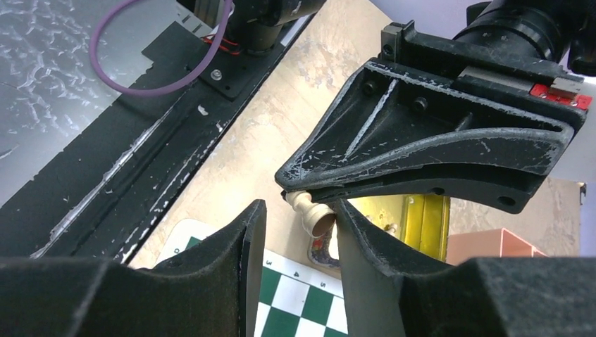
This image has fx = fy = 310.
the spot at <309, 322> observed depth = 349 mm
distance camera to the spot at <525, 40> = 152 mm
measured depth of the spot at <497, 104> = 129 mm
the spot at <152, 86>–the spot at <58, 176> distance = 133 mm
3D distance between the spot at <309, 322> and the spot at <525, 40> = 329 mm
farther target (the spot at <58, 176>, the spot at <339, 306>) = The spot at <339, 306>
